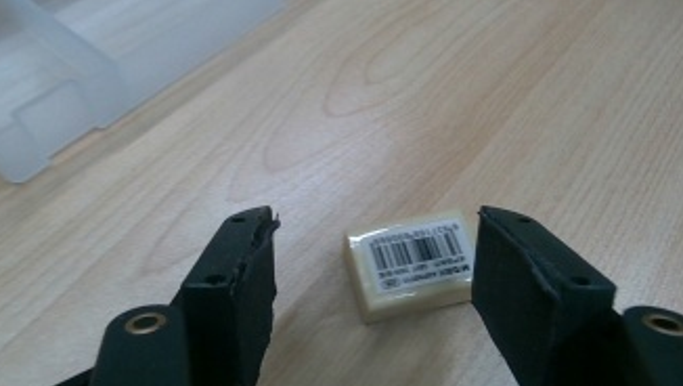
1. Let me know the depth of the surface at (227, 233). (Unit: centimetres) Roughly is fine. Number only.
8
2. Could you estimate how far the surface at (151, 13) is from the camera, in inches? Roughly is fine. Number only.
7
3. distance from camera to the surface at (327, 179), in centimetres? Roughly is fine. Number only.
14
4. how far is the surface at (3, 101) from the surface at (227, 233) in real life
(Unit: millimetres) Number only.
115
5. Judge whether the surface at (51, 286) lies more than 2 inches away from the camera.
Yes.
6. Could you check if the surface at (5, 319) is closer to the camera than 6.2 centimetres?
No.
